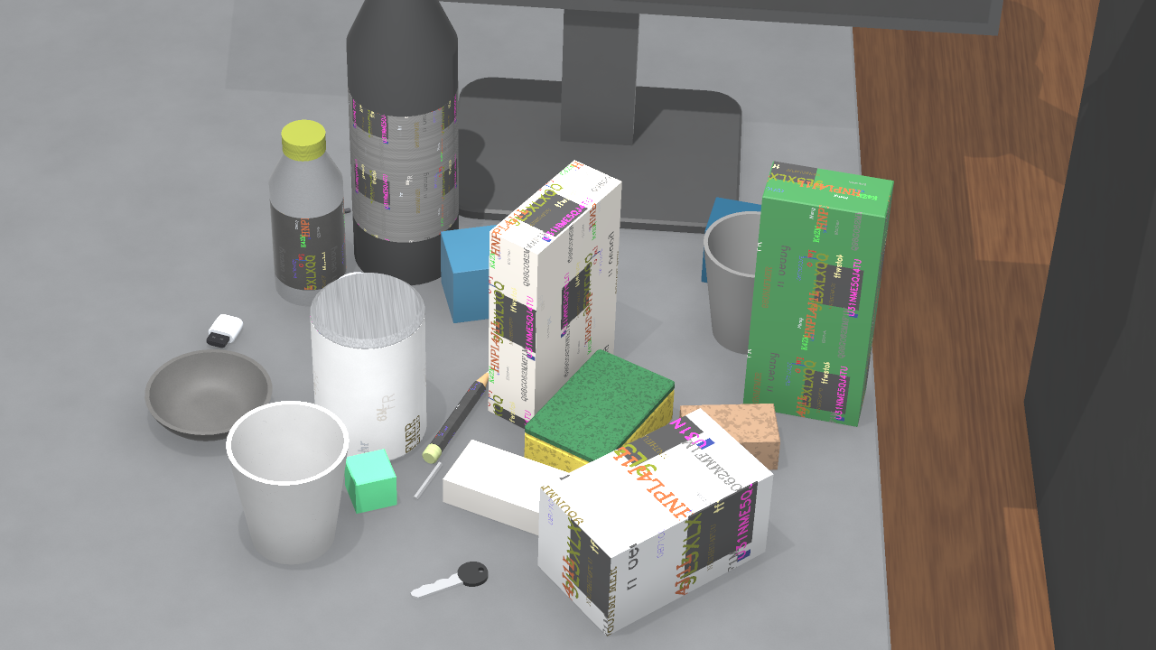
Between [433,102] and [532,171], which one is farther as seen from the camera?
[532,171]

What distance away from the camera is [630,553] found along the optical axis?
5.206 feet

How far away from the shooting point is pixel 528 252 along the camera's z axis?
5.444 feet

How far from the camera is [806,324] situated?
1724 millimetres

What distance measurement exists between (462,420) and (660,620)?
0.22 meters

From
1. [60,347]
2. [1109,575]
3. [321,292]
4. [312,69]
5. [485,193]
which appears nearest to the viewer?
[321,292]

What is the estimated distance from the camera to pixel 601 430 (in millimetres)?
1713

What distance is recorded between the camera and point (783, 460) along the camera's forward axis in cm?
174.6

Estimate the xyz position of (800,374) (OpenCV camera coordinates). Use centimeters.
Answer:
(14.9, 3.3, 175.3)

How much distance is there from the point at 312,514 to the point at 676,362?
0.31 metres

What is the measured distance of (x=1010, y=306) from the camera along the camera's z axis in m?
2.99

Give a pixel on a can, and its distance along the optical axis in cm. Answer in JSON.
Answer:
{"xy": [371, 361], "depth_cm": 166.8}

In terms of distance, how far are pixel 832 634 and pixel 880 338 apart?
1.34 metres

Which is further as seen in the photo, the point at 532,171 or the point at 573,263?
the point at 532,171

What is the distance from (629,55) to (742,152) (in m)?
0.13

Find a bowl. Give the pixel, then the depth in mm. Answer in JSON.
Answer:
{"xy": [206, 393], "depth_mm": 1775}

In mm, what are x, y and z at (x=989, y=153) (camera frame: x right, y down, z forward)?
(505, -211, 3209)

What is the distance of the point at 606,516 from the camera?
160.1 cm

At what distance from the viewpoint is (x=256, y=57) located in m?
2.08
